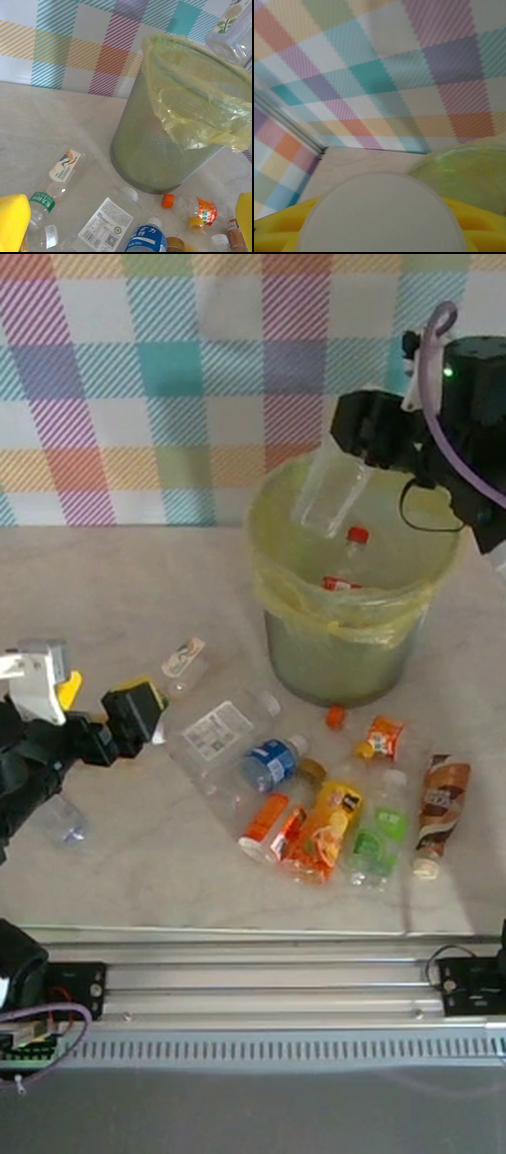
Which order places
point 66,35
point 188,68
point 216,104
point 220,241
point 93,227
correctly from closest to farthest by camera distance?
1. point 216,104
2. point 93,227
3. point 220,241
4. point 188,68
5. point 66,35

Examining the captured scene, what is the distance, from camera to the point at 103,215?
347mm

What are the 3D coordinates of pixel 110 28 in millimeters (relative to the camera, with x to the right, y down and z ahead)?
(-42, -267, 565)

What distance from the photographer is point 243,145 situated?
0.34 m

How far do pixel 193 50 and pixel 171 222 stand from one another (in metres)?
0.40

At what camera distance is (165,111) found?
0.32m

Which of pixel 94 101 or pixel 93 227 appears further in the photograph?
pixel 94 101

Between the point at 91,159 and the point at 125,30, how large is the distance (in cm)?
36.9

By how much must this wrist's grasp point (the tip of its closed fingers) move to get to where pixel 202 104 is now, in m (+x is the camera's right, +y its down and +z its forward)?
(0.105, -0.066, 0.196)

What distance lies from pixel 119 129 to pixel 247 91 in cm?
29.0

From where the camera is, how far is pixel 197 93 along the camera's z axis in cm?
28.4

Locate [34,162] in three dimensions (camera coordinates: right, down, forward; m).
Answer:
(-0.189, 0.077, 0.428)

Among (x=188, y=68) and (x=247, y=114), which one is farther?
(x=188, y=68)

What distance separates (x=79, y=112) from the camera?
1.945 feet

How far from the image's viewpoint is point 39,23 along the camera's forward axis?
1.648ft

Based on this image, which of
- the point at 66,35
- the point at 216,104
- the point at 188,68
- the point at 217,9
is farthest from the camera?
the point at 217,9

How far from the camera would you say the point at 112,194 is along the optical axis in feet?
1.25

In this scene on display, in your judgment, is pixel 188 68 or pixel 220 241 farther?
pixel 188 68

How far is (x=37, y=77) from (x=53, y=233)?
0.44m

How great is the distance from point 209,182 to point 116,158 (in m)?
0.29

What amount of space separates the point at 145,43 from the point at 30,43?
335 millimetres

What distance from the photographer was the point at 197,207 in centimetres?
43.4

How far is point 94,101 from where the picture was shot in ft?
2.16

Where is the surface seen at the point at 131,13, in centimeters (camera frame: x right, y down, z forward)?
(1.5, -30.2, 55.3)

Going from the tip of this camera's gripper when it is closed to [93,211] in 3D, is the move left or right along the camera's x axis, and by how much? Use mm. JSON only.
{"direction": "left", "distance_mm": 58}

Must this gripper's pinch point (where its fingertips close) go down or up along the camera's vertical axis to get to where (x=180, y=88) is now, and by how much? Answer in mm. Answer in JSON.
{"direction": "up", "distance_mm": 89}

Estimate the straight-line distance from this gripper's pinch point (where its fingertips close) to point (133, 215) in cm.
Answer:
30.1
